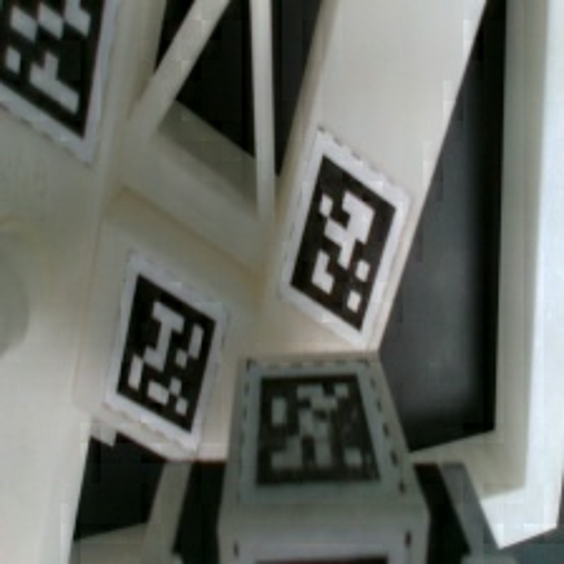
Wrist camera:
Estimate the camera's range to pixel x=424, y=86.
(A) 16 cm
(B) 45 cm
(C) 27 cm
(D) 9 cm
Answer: D
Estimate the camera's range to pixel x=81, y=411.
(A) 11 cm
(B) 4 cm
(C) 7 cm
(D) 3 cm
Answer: A
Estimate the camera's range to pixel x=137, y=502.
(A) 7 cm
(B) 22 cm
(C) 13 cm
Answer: B
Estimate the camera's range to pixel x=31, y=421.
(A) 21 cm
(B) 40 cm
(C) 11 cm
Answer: C
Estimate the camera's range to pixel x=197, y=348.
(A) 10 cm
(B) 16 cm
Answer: A
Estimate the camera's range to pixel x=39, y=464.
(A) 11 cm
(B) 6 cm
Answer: A
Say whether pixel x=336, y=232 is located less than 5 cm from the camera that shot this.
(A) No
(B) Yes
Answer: A
